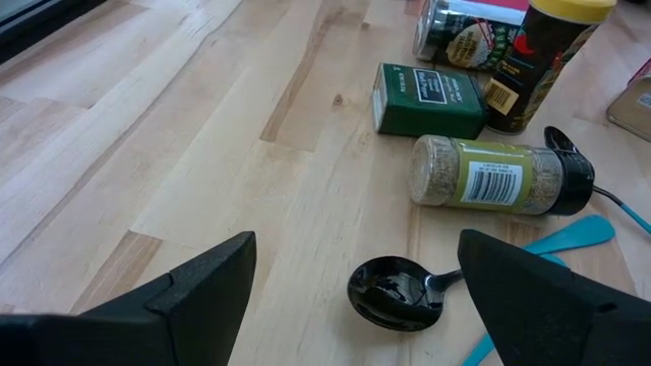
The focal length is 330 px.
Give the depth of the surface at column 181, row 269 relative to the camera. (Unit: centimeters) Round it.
8 cm
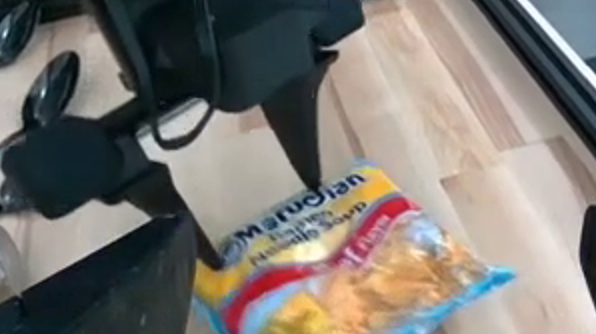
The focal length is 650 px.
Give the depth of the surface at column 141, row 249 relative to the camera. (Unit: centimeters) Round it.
9 cm
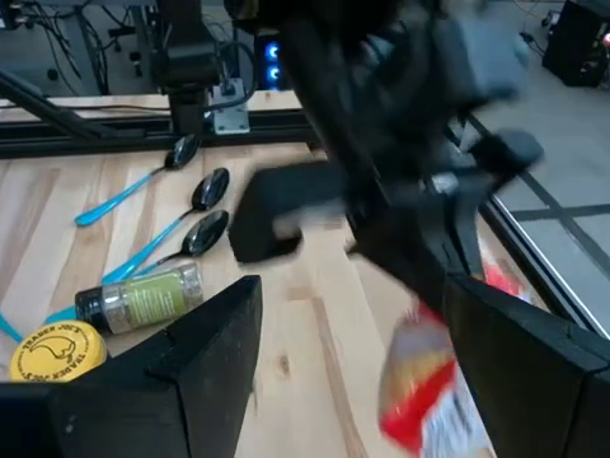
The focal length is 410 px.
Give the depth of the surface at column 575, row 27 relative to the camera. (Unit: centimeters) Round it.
290 cm
